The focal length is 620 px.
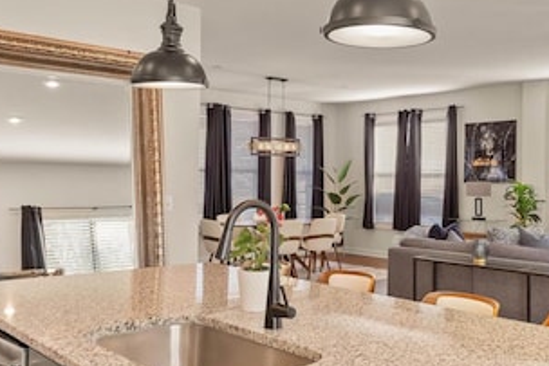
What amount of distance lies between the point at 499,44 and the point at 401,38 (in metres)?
4.57

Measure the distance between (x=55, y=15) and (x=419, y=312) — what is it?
11.2 feet

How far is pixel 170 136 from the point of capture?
481cm

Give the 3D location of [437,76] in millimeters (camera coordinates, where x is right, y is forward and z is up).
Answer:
(2139, 7959, 1393)

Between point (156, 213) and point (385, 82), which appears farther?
point (385, 82)

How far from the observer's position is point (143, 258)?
4627 millimetres

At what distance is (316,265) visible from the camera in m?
9.62

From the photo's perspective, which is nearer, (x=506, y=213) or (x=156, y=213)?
(x=156, y=213)

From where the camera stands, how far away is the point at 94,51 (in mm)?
4477

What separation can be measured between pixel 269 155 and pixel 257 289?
24.5 feet

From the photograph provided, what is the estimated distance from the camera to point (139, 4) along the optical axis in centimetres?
476

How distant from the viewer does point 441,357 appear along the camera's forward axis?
148 centimetres

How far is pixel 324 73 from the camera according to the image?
314 inches

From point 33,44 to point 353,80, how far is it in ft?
16.1

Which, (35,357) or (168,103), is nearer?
(35,357)

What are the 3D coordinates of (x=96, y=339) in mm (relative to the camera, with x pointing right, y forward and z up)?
(-497, 1886, -452)

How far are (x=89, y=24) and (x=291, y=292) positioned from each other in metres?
2.93

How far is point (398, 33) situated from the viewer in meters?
1.82

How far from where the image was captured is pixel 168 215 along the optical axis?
4.80 meters

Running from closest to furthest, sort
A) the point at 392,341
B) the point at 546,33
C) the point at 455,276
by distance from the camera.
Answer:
1. the point at 392,341
2. the point at 455,276
3. the point at 546,33

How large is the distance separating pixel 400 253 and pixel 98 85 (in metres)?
2.61

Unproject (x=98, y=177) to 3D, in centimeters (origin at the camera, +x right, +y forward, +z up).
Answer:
(-118, 456, 3)

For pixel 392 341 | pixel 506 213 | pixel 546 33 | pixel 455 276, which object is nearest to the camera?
pixel 392 341
